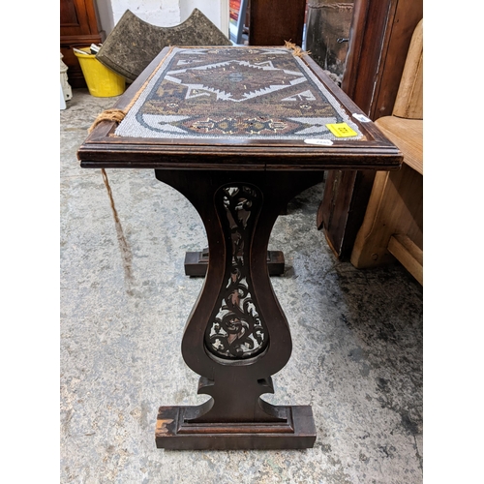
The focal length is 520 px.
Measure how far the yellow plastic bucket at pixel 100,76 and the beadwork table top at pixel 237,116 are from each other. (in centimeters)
That's roughly 208.8 centimetres.
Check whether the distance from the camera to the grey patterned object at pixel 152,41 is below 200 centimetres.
No.
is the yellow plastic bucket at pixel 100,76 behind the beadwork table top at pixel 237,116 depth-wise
Yes.
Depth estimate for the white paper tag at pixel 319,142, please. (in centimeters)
Estimated at 65.1 centimetres.
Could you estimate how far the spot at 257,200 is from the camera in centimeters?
71.5 centimetres or so.
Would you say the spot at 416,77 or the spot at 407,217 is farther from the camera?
The farther one is the spot at 407,217.
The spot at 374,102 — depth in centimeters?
About 113.8 centimetres from the camera.
